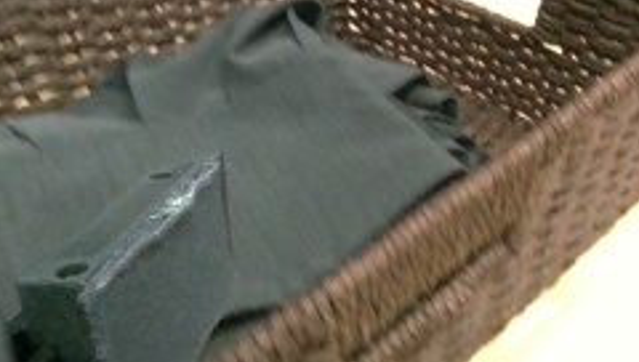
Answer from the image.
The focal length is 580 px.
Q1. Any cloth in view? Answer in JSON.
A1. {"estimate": true}

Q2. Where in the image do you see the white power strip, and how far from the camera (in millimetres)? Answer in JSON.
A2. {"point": null, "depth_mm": null}

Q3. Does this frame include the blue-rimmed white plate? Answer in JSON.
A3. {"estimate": false}

